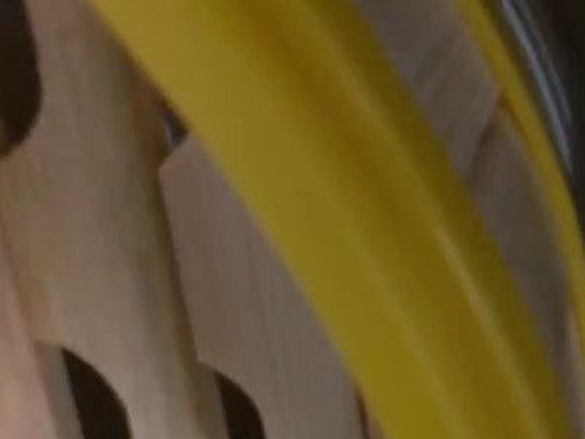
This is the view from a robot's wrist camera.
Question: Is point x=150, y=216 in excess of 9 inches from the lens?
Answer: No

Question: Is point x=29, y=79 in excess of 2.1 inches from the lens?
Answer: Yes

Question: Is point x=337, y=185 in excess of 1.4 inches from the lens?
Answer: Yes

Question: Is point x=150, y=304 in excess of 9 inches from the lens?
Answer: No

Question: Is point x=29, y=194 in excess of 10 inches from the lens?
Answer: No

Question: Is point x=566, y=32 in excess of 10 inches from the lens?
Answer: No

